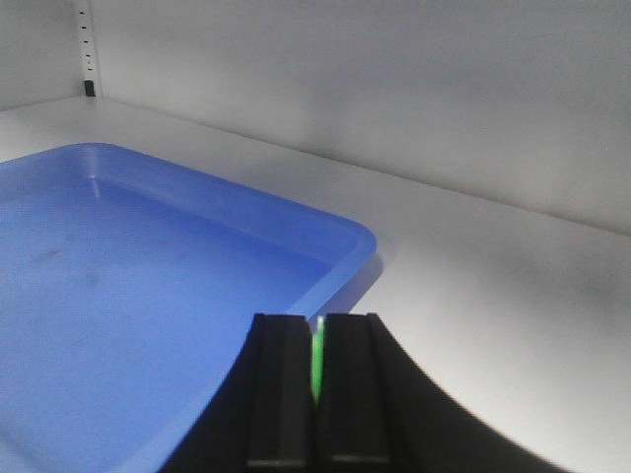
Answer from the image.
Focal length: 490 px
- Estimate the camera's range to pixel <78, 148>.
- Approximately 457 mm.
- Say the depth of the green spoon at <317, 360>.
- Approximately 95 mm.
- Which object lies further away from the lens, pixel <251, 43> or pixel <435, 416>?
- Pixel <251, 43>.
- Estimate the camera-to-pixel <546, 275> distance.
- Approximately 362 mm.
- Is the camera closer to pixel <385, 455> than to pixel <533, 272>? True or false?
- True.
